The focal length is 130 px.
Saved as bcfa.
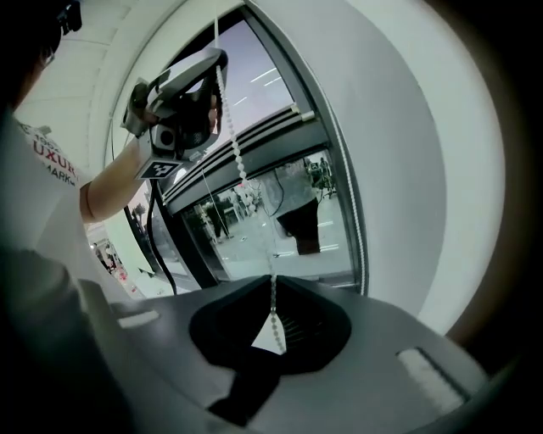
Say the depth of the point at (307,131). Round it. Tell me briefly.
Roughly 30 cm.
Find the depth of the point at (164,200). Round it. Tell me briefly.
Approximately 58 cm.
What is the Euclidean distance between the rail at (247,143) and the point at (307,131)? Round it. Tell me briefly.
Best guess: 17 cm.
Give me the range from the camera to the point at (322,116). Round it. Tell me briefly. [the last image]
24 cm from the camera.
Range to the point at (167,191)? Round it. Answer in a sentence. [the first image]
The point at (167,191) sits about 55 cm away.
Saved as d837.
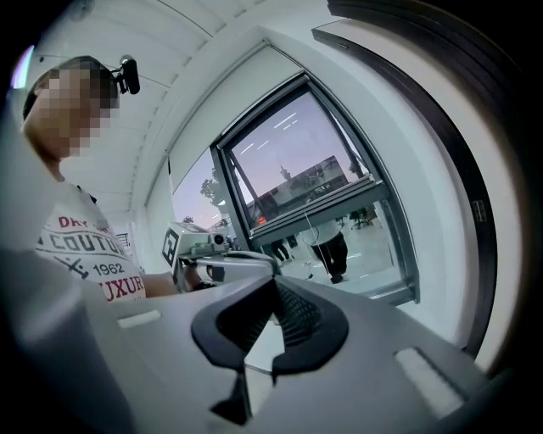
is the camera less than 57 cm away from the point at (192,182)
no
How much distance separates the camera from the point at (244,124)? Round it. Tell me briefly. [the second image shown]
Estimated at 77 cm.
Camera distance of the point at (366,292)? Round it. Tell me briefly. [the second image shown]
Roughly 63 cm from the viewpoint.
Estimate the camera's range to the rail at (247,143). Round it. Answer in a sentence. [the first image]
The depth is 35 cm.
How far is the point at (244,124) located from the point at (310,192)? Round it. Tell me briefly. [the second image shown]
Around 66 cm, point to point.
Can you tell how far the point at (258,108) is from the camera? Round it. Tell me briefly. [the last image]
Estimated at 71 cm.
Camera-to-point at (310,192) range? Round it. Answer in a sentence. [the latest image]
I'd estimate 67 cm.
